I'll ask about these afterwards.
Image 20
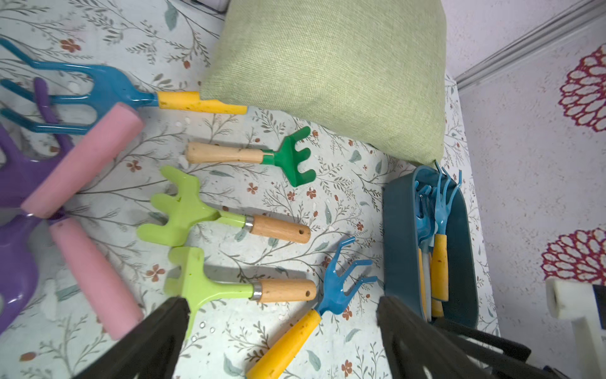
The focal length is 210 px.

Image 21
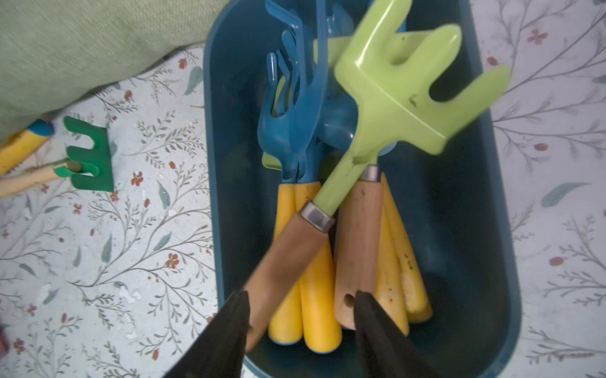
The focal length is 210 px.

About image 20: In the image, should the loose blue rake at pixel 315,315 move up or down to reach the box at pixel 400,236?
up
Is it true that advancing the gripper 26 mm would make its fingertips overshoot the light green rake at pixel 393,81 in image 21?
no
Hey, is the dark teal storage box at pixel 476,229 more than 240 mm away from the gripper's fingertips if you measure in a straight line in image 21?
no
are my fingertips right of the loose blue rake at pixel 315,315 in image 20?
no
